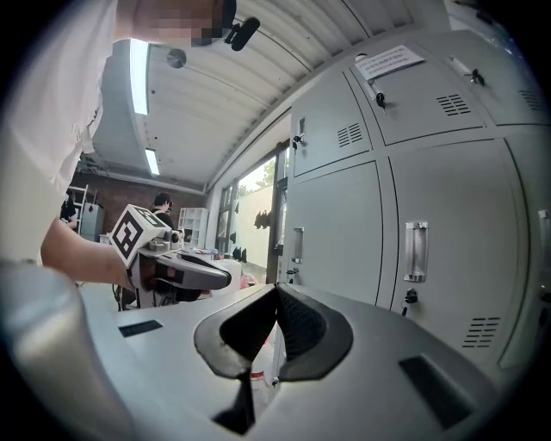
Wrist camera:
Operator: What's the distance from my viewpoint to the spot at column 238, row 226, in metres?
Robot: 2.560m
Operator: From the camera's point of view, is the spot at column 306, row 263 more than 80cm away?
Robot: No
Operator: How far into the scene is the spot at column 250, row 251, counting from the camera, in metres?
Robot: 2.082m
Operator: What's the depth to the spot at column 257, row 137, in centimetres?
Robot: 178.6cm
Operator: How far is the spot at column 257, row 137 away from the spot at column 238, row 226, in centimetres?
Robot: 167.0cm
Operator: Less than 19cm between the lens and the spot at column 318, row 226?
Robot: No
